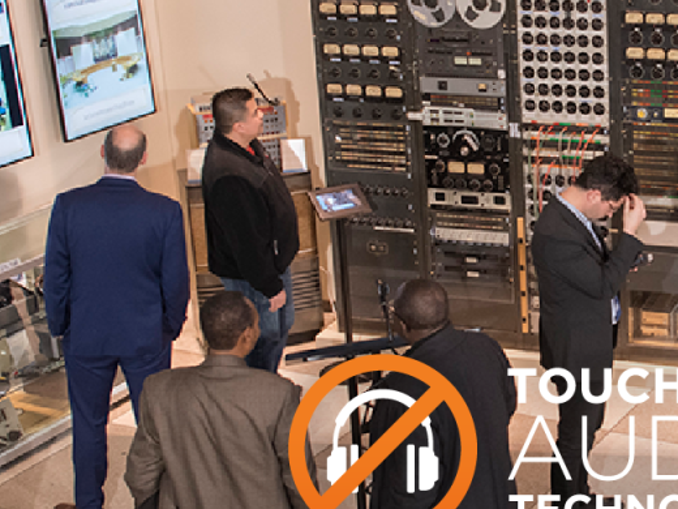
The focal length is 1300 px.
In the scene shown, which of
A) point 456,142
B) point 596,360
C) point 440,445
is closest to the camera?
point 440,445

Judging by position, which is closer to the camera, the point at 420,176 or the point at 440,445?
the point at 440,445

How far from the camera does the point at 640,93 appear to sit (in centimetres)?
616

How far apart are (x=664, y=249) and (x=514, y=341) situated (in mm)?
938

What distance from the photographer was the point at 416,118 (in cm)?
665

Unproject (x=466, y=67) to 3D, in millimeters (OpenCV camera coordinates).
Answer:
(623, -923, 6457)

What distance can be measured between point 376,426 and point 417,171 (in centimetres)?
334

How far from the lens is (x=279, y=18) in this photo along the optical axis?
725cm

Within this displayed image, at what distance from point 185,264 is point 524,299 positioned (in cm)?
239

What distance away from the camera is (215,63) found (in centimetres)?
749

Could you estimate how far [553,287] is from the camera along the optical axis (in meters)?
4.54

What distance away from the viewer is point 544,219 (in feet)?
14.9

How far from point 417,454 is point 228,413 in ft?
1.70

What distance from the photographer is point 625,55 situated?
20.1 feet

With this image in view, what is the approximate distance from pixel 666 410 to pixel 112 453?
2537 millimetres

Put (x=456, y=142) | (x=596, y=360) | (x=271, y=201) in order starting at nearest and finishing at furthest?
(x=596, y=360) → (x=271, y=201) → (x=456, y=142)

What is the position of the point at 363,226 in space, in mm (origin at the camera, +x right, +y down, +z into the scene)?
(128, -151, 7014)

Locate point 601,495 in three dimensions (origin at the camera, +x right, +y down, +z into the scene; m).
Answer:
(1.04, 0.95, 5.31)

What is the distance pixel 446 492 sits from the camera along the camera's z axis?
3.53 meters

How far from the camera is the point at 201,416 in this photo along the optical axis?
3464mm

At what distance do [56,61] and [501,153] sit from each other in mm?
2300

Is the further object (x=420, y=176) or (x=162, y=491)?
(x=420, y=176)

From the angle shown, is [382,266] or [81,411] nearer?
[81,411]
